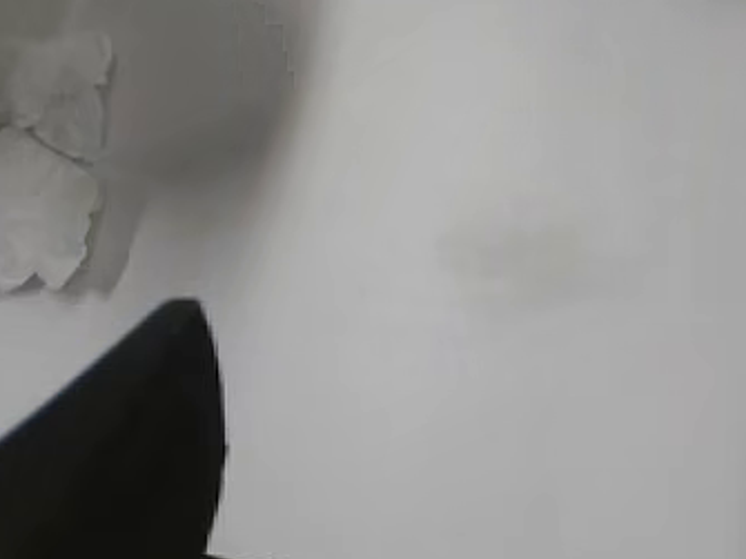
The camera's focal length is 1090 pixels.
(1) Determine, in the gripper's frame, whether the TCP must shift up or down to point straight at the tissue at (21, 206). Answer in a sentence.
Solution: In the gripper frame, the vertical direction toward the tissue at (21, 206) is down.
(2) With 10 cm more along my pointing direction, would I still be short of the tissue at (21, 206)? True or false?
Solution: True.
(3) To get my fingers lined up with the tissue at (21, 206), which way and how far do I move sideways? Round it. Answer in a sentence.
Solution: Taken left-right from the claw, the tissue at (21, 206) is located 16 cm to the left.
